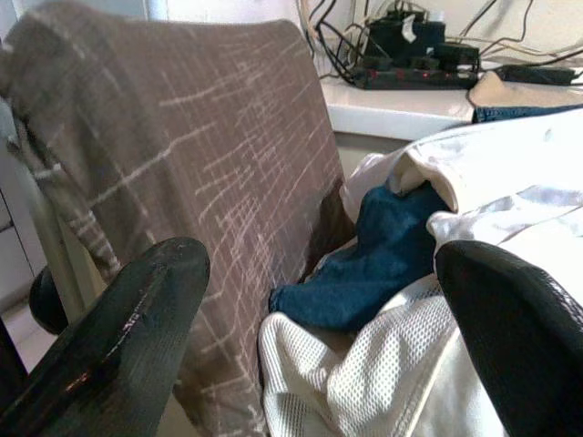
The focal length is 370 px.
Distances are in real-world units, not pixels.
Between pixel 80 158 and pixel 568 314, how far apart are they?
203mm

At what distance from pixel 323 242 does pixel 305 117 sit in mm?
145

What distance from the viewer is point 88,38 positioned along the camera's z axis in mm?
181

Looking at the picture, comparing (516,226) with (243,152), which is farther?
(243,152)

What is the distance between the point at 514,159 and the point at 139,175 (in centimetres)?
26.1

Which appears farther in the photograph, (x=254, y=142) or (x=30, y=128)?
(x=254, y=142)

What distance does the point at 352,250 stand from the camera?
1.119 feet

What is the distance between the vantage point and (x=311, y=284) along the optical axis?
12.06 inches

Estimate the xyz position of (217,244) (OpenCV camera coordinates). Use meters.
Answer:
(-0.048, 0.017, 0.237)

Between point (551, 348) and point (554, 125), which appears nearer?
point (551, 348)

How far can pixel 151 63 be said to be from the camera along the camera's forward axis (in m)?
0.218

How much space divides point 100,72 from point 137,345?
0.165 metres

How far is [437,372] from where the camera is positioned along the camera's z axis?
0.183 meters

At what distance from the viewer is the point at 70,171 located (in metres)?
0.190

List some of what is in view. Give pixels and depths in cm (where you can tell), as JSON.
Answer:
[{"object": "white mesh cloth", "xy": [364, 383]}, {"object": "blue garment", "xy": [383, 265], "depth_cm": 28.2}]

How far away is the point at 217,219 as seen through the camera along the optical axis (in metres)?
0.243

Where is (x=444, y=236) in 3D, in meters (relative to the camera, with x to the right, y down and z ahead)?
(0.101, 0.013, 0.246)

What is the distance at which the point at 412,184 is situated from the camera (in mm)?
311
